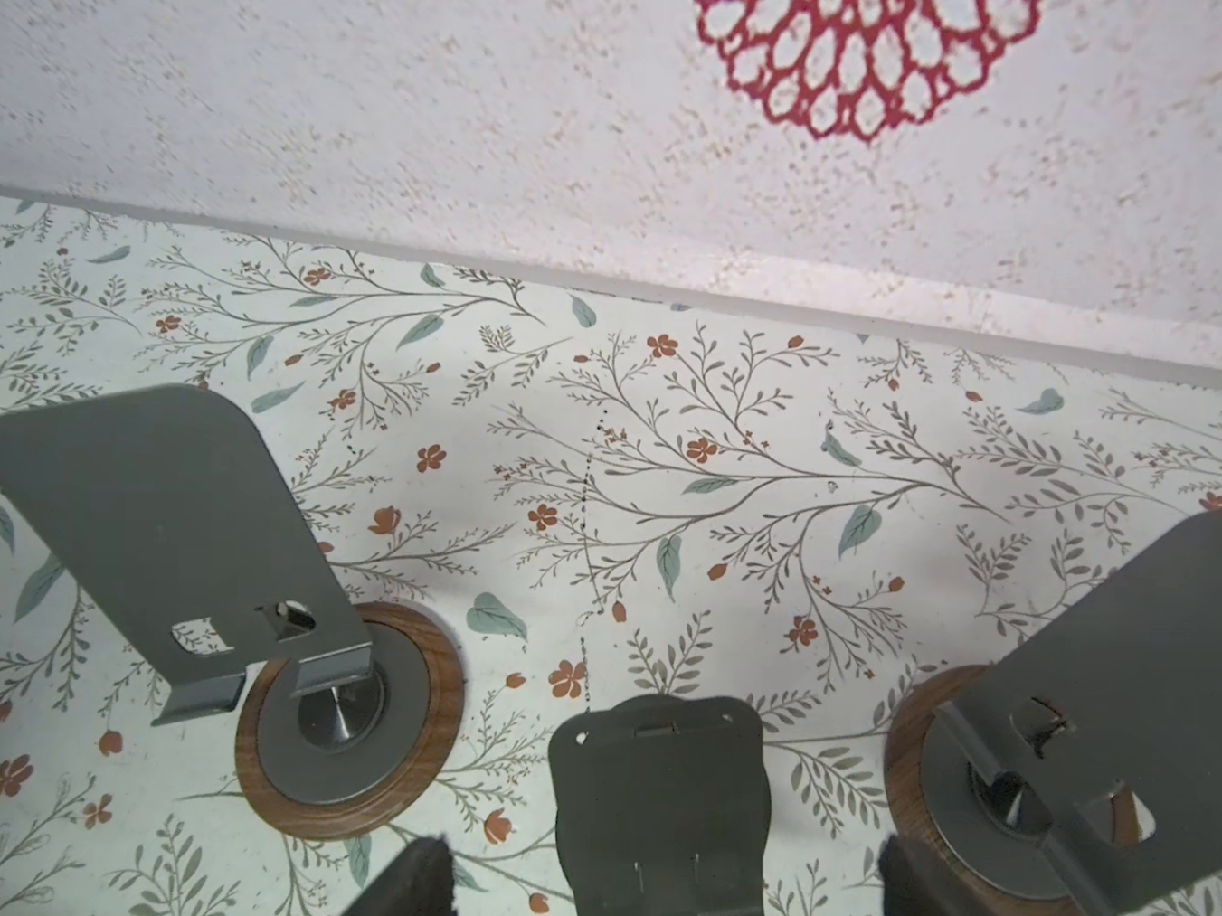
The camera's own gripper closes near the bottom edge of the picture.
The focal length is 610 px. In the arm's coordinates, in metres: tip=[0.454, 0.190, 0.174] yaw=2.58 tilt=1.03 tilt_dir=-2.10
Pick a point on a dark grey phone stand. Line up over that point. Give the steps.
Dark grey phone stand: pixel (659, 766)
Going straight down, the gripper lands at: (681, 905)
Gap right in the image ≈ -0.004 m
Gap up in the image ≈ 0.029 m
Image right, in the arm's axes = (cos(yaw), sin(yaw)) = (cos(2.58), sin(2.58)) = (-0.846, 0.533)
Image up, in the arm's axes = (-sin(yaw), cos(yaw)) = (-0.533, -0.846)
Move = gap right × image right + gap up × image up = -0.004 × (-0.846, 0.533) + 0.029 × (-0.533, -0.846) = (-0.012, -0.027) m
Goal = tip + move = (0.454, 0.190) + (-0.012, -0.027) = (0.442, 0.163) m
Distance to move = √((-0.012)² + (-0.027)²) = 0.030 m
Lined up before the move (within 0.02 m)? 0.030 ≥ 0.02, so no
